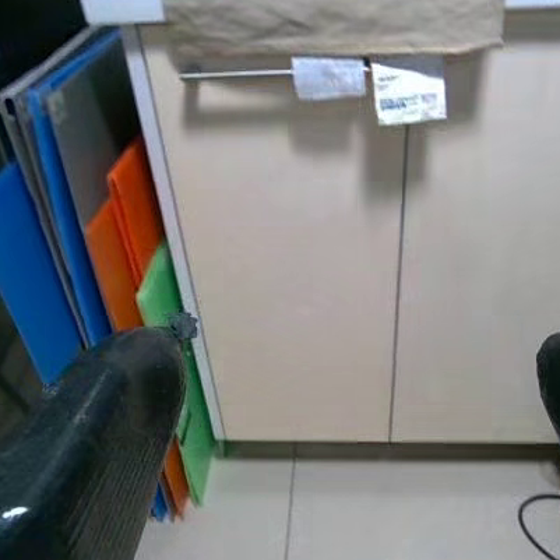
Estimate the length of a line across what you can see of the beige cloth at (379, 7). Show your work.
True size ≈ 32.0 cm
Opposite edges: (165, 7), (503, 7)
Size in pixels = 503 - 165 = 338 px
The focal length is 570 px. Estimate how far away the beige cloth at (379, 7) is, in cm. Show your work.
Distance = focal length * true size / size in pixels = 570 * 32.0 / 338 = 54.0 cm
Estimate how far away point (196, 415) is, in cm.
90.2
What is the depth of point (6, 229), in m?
0.584
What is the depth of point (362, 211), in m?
0.686
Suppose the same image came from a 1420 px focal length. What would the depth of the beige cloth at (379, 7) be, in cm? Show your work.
Distance = focal length * true size / size in pixels = 1420 * 32.0 / 338 = 134.4 cm
